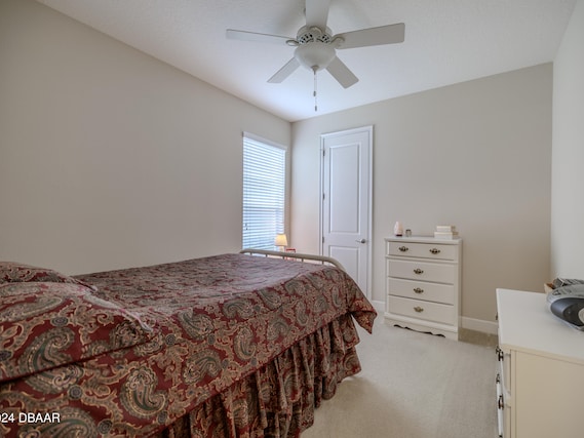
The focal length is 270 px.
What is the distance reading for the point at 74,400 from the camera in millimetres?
761

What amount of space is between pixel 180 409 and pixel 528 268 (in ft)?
10.5

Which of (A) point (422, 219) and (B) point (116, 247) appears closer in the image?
(B) point (116, 247)

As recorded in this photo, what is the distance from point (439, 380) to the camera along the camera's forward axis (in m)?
2.02

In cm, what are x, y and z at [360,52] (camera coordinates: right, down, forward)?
(63, -151, 245)

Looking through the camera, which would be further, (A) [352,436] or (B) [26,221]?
(B) [26,221]

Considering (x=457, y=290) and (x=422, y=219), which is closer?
(x=457, y=290)

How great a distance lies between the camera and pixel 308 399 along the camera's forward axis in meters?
1.66

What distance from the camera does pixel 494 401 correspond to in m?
1.75

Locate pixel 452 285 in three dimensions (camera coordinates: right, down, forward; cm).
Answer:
(161, 67, 265)

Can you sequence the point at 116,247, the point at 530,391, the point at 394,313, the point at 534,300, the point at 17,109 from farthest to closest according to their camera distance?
the point at 394,313
the point at 116,247
the point at 17,109
the point at 534,300
the point at 530,391

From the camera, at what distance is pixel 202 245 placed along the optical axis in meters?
3.13

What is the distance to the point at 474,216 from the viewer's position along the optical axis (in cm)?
289

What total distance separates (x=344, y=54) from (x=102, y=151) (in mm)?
2266

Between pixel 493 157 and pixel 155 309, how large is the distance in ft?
10.8

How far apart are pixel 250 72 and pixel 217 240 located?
188 cm

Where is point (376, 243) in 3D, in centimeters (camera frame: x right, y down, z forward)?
(114, 33, 359)

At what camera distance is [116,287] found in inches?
65.4

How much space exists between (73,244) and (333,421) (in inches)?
88.6

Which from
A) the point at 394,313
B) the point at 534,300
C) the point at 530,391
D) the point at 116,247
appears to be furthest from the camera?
the point at 394,313

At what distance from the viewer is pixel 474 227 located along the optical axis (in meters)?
2.88

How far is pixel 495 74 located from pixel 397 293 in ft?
8.33

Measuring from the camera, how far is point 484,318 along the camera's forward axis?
282cm
